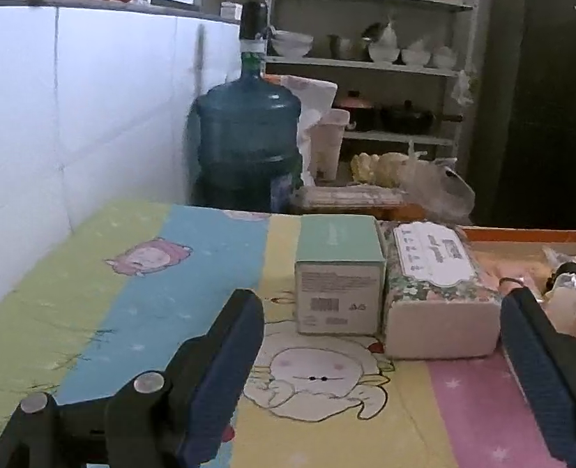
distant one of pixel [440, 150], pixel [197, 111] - Pixel [440, 150]
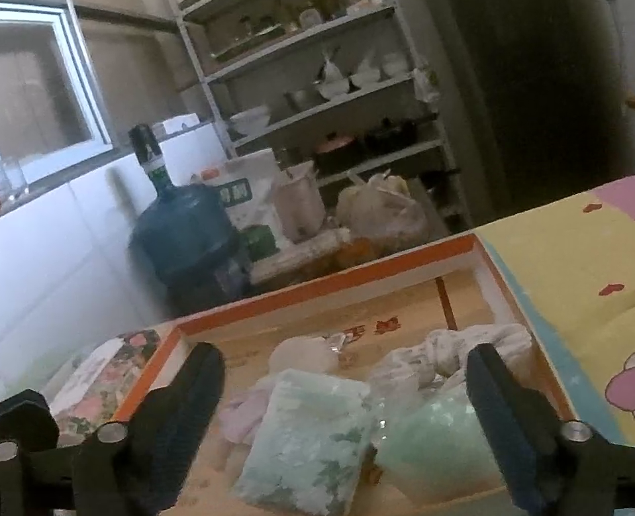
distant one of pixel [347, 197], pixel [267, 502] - Pixel [347, 197]
